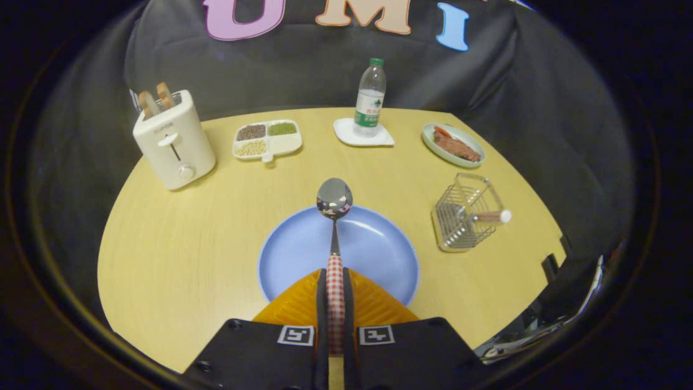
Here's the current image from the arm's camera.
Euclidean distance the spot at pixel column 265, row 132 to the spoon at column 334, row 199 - 351 mm
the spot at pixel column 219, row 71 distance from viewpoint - 450 mm
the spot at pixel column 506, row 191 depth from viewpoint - 433 mm
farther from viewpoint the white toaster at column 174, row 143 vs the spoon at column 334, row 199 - The white toaster
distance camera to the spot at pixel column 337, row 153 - 440 mm
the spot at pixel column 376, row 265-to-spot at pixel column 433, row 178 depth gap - 165 mm
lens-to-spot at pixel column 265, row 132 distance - 441 mm
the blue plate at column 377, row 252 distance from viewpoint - 274 mm
